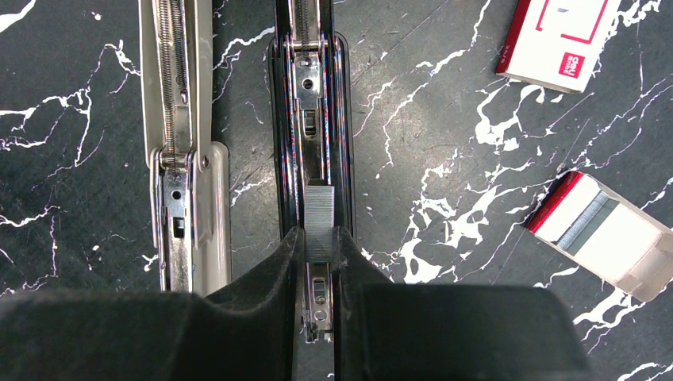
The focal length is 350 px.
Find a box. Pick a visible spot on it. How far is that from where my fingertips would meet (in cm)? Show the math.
Where the fingertips would meet: at (318, 234), depth: about 14.9 cm
Box: at (559, 28), depth: about 15.2 cm
Forward = object depth - fingertip depth = 15.2 - 14.9 = 0.3 cm
Right of the fingertips: about 10.7 cm
Down from the fingertips: about -9.1 cm
Distance = sqrt(forward^2 + right^2 + down^2) = sqrt(0.3^2 + 10.7^2 + (-9.1)^2) = 14.0 cm
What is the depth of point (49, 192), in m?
0.18
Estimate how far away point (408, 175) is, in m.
0.18
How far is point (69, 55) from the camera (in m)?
0.16
